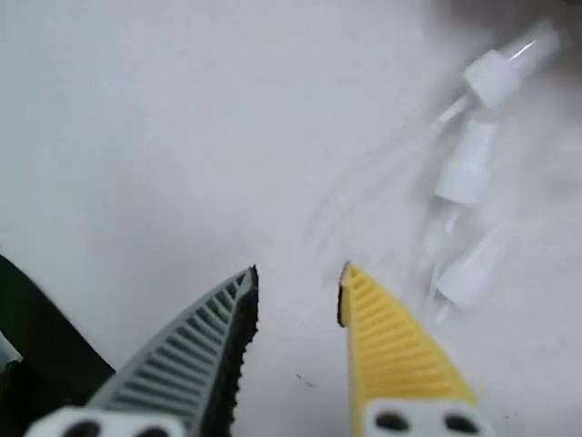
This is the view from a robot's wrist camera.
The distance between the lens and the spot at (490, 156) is 20.2 cm.
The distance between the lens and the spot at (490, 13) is 18.6 cm.
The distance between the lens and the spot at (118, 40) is 24.9 cm.
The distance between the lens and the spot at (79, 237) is 30.0 cm.
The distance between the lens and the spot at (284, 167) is 23.6 cm.
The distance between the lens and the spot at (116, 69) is 25.4 cm.
